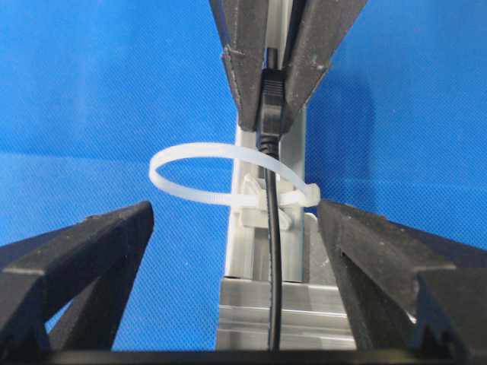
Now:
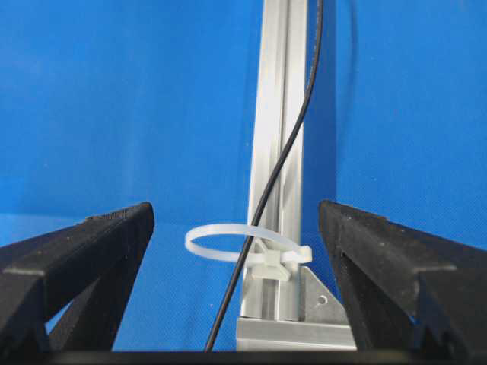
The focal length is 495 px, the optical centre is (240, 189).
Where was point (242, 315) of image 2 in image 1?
[227, 274]
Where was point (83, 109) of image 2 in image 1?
[26, 17]
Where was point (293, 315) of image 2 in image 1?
[294, 274]
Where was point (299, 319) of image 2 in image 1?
[302, 280]
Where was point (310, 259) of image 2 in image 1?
[317, 202]
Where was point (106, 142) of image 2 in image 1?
[54, 59]
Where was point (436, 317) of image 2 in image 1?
on the gripper
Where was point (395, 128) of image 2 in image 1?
[418, 49]
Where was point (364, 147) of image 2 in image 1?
[380, 72]
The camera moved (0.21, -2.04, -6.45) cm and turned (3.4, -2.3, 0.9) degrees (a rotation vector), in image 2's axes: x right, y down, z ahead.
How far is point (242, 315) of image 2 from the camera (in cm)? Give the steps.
Same point in image 1: (227, 274)
Lens distortion: small
Without the rotation = (227, 274) rotated by (-3.4, 2.3, -0.9) degrees = (248, 305)
Shift in y = 305 - 315 = -10 px
Pixels from centre = 305 - 189 = 116 px
Depth = (focal length * move down - pixels from centre * move ahead) / shift = (495 * (-2.04) - 116 * (-6.45)) / (-10) = (-1009.8 - (-748.2)) / (-10) = -261.6 / (-10) = 26.2 cm
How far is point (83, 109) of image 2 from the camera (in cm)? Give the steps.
Same point in image 1: (26, 17)
Lens distortion: small
Without the rotation = (26, 17) rotated by (-3.4, 2.3, -0.9) degrees = (50, 55)
Shift in y = 55 - 109 = -54 px
Pixels from centre = 55 - 189 = -134 px
Depth = (focal length * move down - pixels from centre * move ahead) / shift = (495 * (-2.04) - (-134) * (-6.45)) / (-54) = (-1009.8 - 864.3) / (-54) = -1874.1 / (-54) = 34.7 cm
